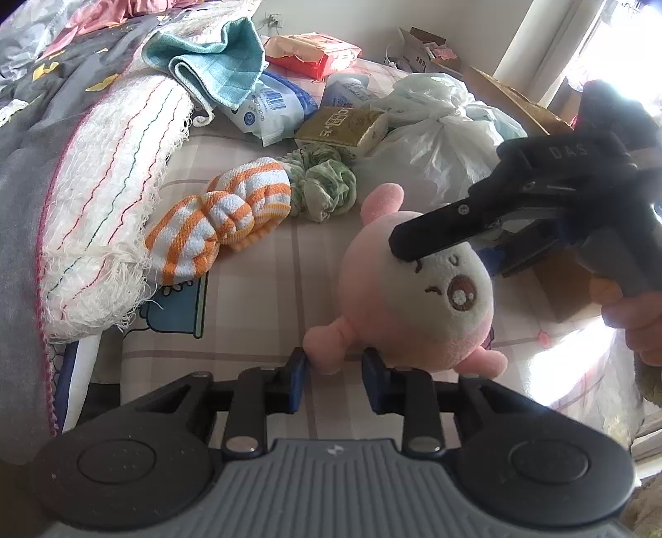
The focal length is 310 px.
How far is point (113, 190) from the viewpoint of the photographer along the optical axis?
0.121 metres

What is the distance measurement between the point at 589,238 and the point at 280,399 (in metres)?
0.175

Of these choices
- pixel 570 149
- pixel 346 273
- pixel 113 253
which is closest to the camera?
pixel 570 149

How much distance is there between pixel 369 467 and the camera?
0.054 m

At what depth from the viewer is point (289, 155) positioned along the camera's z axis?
0.249 m

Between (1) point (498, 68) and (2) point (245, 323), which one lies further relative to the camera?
(1) point (498, 68)

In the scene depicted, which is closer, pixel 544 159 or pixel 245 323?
pixel 544 159

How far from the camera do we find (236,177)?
176mm

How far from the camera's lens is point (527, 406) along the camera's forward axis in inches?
2.77

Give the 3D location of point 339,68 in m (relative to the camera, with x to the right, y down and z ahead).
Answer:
(0.007, -0.365, 0.435)

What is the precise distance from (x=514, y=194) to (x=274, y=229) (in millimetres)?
162

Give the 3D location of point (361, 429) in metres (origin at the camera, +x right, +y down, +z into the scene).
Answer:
(0.015, 0.082, 0.160)

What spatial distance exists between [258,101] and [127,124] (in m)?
0.132

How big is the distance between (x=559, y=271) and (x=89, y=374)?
1.290 feet

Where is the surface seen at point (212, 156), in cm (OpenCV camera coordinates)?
(-10.9, -11.2, 24.3)

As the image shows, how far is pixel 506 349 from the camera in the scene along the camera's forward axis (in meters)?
0.220

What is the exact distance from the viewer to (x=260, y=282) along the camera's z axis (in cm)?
19.3

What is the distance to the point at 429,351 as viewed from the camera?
13.4cm

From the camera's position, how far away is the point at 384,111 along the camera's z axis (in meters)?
0.259

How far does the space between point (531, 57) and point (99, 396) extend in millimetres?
2069

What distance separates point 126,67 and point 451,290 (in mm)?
426

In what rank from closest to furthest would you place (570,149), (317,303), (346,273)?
1. (570,149)
2. (346,273)
3. (317,303)
